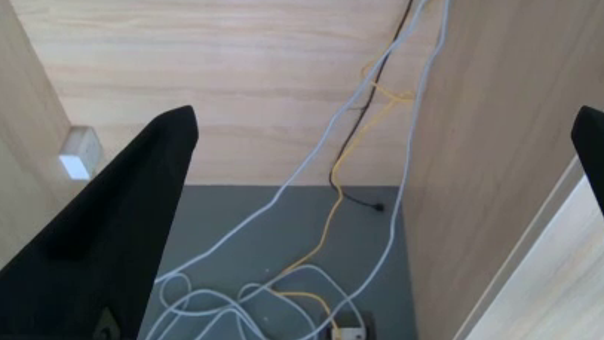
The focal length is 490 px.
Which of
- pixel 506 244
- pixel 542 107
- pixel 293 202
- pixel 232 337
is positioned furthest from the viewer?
pixel 293 202

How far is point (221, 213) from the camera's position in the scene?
3.803 feet

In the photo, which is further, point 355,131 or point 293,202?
point 293,202

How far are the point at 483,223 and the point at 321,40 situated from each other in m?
0.430

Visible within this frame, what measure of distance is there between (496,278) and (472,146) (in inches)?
7.22

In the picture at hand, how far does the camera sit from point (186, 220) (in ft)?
3.808

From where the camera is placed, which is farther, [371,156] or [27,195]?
[371,156]

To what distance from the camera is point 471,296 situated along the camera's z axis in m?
0.695

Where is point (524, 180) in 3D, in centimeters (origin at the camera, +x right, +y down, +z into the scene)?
(24.0, 1.3, 52.8)

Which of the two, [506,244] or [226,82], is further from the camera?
[226,82]

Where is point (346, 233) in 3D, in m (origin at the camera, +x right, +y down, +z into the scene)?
(0.101, 0.143, 1.117)

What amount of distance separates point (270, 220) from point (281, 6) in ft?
1.600

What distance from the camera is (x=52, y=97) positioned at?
987mm

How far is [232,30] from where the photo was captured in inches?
34.81

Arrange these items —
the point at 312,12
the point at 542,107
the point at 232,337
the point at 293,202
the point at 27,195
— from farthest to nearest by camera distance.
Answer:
the point at 293,202, the point at 232,337, the point at 27,195, the point at 312,12, the point at 542,107

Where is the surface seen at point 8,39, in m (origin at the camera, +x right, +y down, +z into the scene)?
(-0.466, -0.210, 0.864)

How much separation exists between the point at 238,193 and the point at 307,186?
0.159 meters

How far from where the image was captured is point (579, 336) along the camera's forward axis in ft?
2.266

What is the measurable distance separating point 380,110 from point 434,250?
0.959 ft

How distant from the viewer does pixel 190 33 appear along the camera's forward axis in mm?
896

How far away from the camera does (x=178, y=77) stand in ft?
3.193

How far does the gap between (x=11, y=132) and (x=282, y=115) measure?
18.06 inches

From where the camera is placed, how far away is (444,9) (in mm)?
755
